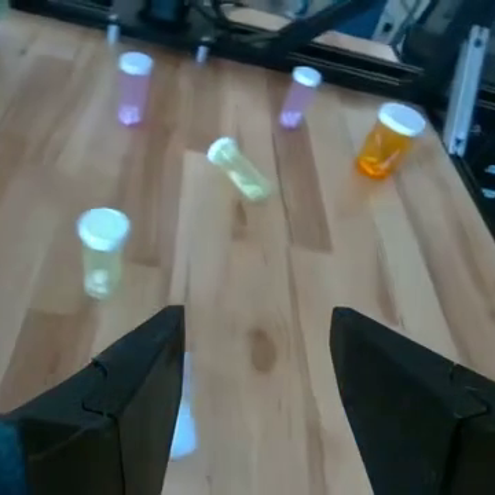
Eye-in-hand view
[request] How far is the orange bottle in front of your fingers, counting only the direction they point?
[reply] 13 inches
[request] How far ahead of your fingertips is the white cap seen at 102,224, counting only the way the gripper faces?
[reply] 6 inches
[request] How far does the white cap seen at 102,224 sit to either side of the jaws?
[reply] left by 3 inches
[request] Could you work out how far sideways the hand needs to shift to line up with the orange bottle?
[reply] right by 6 inches
